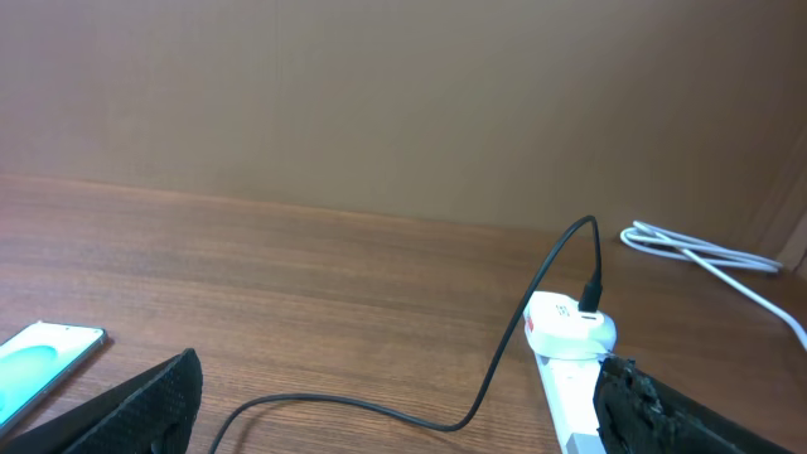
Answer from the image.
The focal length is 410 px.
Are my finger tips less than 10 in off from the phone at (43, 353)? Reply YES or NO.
NO
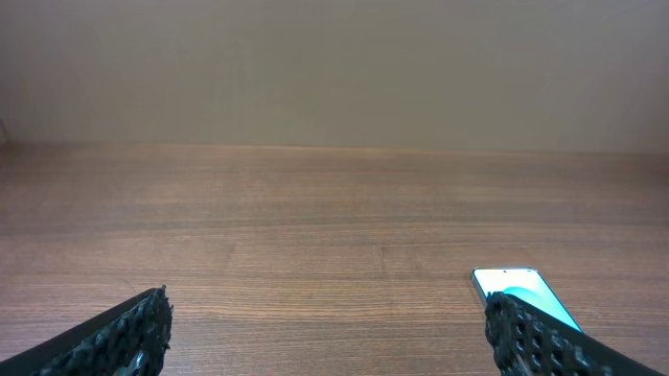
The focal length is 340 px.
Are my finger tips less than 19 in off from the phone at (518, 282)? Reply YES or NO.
YES
